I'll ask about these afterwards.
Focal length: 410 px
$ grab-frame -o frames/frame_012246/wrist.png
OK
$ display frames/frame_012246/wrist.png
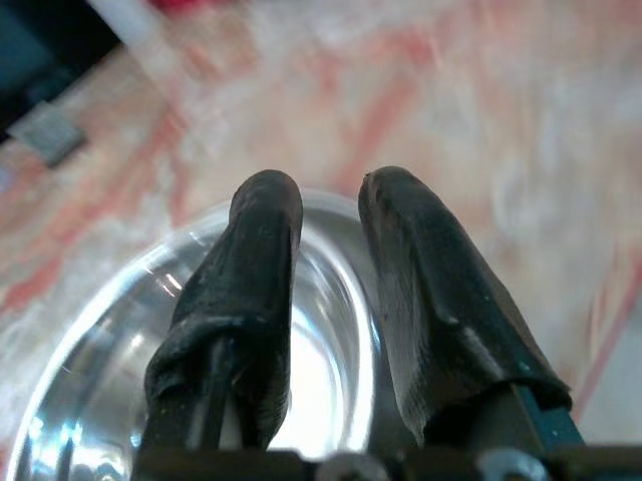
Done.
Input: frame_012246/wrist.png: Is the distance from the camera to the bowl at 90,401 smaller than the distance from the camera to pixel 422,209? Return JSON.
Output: {"value": false}
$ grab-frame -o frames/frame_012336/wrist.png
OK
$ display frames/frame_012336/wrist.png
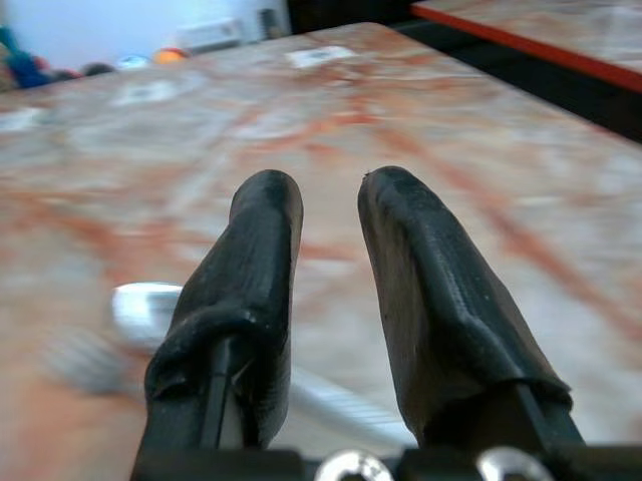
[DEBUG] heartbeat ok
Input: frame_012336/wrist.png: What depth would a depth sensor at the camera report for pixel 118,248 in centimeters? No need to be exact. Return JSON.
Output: {"value_cm": 33}
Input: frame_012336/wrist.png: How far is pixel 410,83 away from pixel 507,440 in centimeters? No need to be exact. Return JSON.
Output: {"value_cm": 54}
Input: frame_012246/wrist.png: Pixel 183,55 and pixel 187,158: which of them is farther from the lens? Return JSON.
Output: {"value": "pixel 183,55"}
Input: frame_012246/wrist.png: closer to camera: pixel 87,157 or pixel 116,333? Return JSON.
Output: {"value": "pixel 116,333"}
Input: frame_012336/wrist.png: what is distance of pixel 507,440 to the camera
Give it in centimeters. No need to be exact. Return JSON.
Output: {"value_cm": 7}
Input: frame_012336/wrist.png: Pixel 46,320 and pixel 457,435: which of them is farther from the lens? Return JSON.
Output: {"value": "pixel 46,320"}
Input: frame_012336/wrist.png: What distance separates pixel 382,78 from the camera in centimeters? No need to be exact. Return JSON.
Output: {"value_cm": 58}
